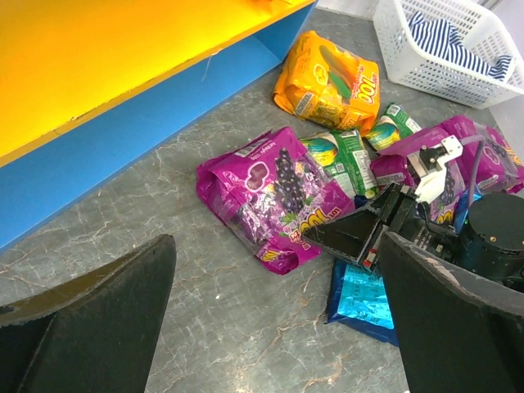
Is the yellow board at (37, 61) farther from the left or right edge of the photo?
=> Right
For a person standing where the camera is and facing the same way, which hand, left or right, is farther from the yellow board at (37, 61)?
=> Right
